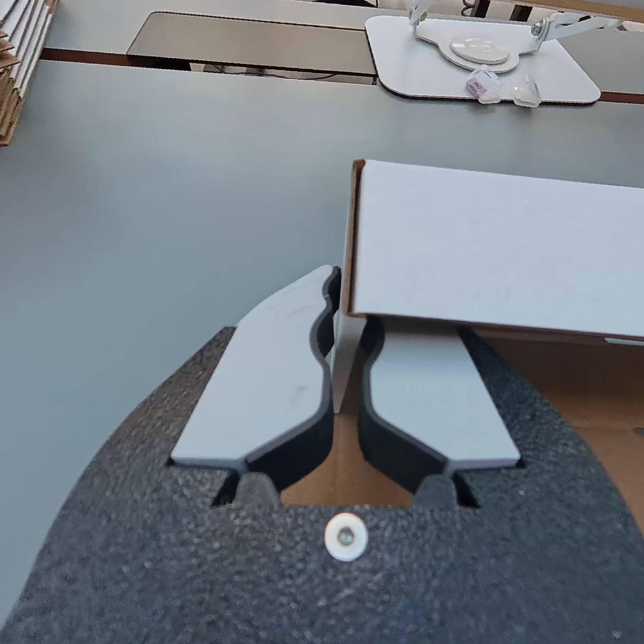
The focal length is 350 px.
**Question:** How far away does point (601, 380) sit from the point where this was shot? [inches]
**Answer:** 7.0

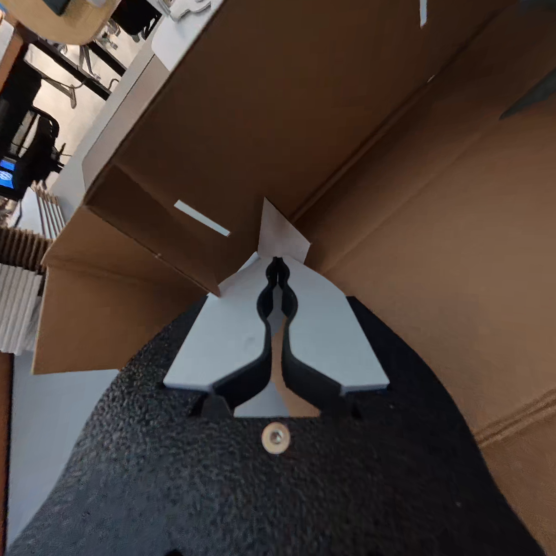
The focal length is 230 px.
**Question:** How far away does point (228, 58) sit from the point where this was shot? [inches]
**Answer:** 3.1

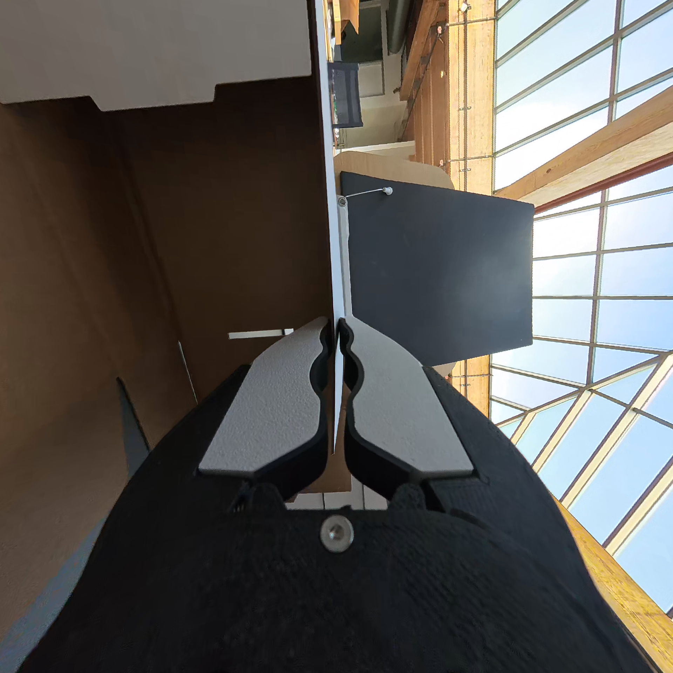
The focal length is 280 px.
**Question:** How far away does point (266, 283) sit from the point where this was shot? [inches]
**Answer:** 6.5

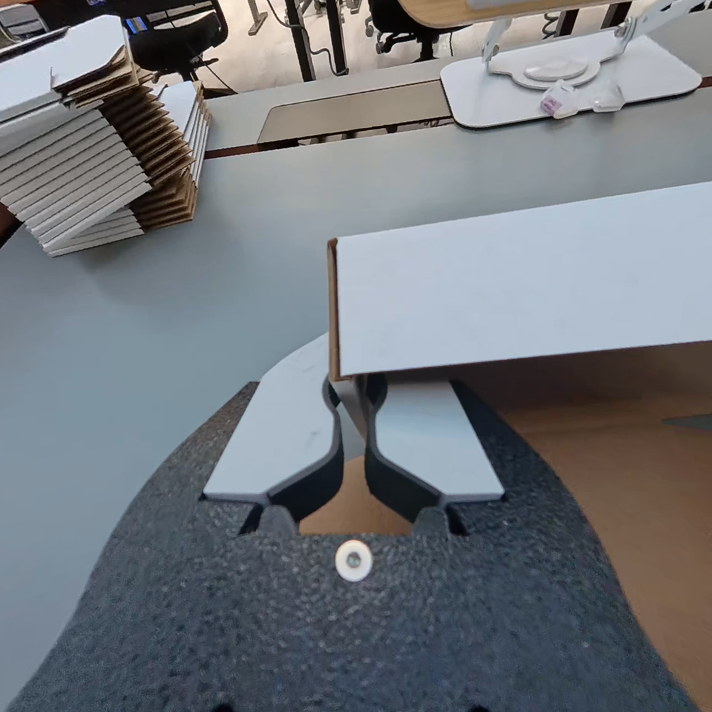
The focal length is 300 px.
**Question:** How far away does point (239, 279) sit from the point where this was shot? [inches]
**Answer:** 10.0

